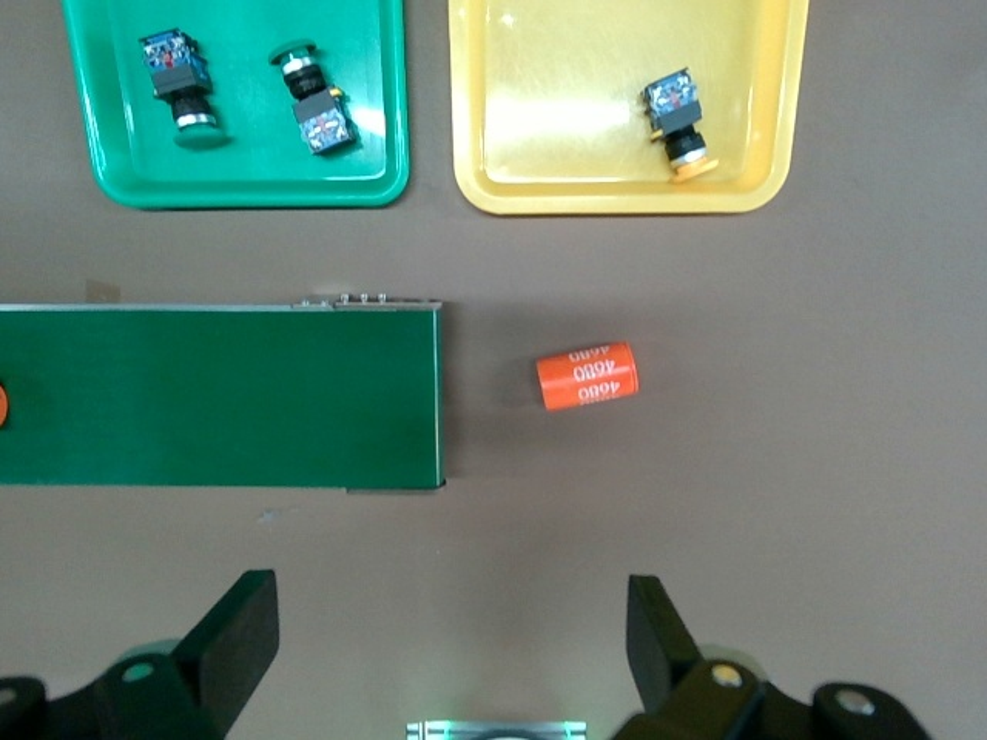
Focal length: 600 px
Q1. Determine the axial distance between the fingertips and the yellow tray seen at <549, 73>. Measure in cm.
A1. 34.3 centimetres

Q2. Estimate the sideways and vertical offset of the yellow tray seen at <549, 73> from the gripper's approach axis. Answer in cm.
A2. 5.6 centimetres right and 26.1 centimetres up

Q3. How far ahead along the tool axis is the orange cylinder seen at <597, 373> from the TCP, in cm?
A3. 34.4 centimetres

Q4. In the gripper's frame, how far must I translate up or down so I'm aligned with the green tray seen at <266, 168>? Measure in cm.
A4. 19.0 centimetres up

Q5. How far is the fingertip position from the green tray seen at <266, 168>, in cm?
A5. 44.3 centimetres

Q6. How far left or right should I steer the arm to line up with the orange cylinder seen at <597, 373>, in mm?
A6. 98 millimetres right

